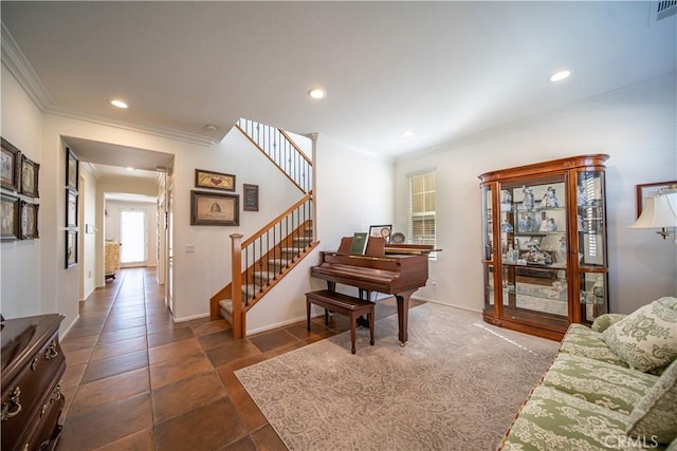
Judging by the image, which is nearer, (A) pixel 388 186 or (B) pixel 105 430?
(B) pixel 105 430

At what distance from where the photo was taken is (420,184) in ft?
15.4

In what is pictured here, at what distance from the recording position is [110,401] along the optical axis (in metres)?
1.87

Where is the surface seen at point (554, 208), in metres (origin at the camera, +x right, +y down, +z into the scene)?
(2.63, -0.21, 3.09)

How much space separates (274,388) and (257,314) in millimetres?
1242

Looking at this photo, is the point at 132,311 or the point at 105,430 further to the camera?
the point at 132,311

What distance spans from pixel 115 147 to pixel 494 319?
5364 mm

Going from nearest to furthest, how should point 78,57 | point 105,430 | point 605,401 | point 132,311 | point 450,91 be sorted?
point 605,401 < point 105,430 < point 78,57 < point 450,91 < point 132,311

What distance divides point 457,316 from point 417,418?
2.32m

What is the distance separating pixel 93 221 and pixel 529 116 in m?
8.06

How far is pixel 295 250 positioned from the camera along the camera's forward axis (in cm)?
399

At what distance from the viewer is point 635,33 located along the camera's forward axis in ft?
6.41

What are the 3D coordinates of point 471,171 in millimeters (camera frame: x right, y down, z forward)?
(2066, -840, 3947)

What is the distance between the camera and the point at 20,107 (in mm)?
2240

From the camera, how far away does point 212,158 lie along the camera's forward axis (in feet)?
12.7

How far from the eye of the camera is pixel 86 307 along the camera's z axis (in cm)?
413

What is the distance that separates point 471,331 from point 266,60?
143 inches

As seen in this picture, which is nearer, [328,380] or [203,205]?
[328,380]

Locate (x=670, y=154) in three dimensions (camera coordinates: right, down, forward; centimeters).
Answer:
(328, -70, 251)

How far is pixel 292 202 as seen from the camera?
15.6ft

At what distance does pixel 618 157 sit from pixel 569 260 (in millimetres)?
1229

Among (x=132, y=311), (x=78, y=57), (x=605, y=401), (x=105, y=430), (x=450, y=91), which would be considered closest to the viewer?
(x=605, y=401)

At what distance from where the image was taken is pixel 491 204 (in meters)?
3.45
